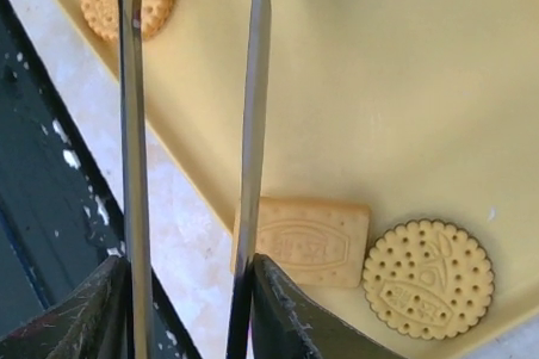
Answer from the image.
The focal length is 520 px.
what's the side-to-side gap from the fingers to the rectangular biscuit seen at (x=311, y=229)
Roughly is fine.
0.05 metres right
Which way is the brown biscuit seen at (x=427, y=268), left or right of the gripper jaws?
right
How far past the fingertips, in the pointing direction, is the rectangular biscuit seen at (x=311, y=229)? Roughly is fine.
approximately 0.05 metres
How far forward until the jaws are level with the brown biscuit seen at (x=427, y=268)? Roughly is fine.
approximately 0.03 metres
